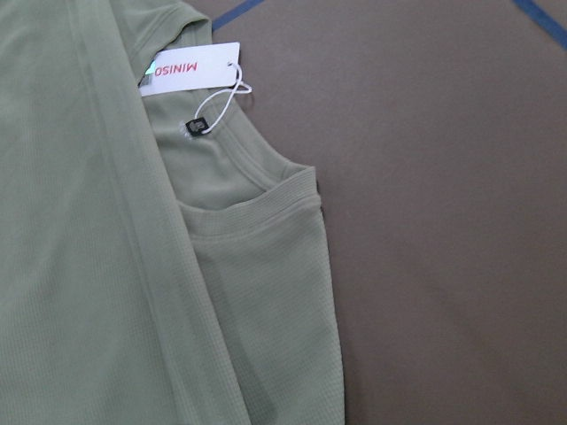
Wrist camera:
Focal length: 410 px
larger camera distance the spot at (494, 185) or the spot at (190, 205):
the spot at (190, 205)
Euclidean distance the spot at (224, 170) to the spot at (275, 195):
0.043m
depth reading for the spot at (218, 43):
0.319m
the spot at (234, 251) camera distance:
0.260m
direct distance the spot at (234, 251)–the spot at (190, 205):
0.047m
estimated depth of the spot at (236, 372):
0.236m
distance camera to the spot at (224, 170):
0.281m
